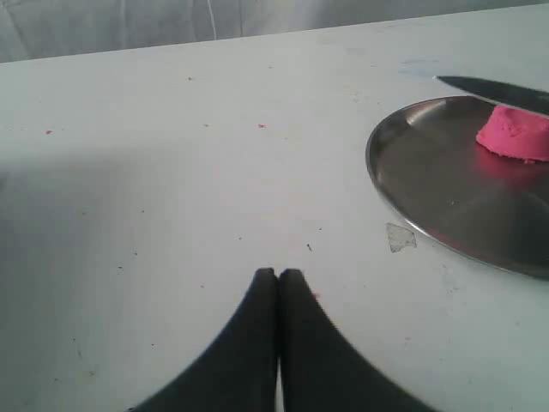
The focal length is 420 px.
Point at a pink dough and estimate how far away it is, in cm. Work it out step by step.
Position in the image: (513, 133)
Endpoints: (510, 156), (521, 110)
Span in the image = √((521 − 510)² + (156 − 110)²) = 47 px
Actual span ≈ 4.3 cm
Depth = focal length × actual span / span in the image = 420 × 4.3 / 47 = 38.4 cm
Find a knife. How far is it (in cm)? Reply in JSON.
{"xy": [502, 98], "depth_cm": 40.6}
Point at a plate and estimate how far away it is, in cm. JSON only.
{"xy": [479, 201], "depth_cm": 35.4}
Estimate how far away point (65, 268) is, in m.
0.31
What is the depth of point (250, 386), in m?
0.07
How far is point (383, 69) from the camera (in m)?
0.60
